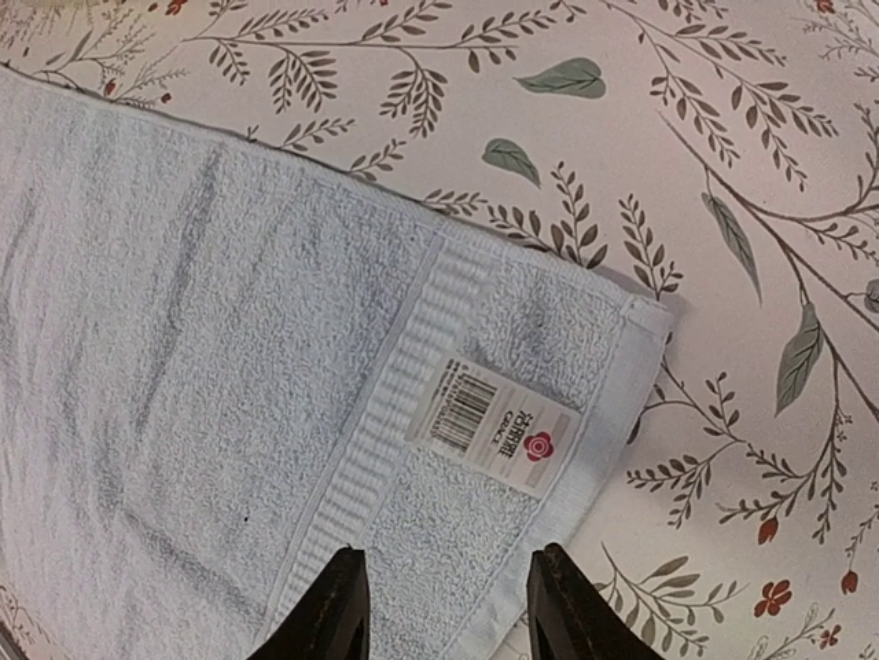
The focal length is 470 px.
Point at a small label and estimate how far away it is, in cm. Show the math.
Location: (486, 422)
Endpoints: (425, 394), (565, 457)
Size in the image = sqrt((565 - 425)**2 + (457 - 394)**2) = 154 px
True size ~ 5.1 cm
Depth = focal length * true size / size in the image = 470 * 5.1 / 154 = 15.6 cm
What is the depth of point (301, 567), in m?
0.160
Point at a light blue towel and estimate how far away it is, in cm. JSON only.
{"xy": [230, 319], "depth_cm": 16.9}
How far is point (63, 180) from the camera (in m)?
0.198
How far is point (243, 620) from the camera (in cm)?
16.4
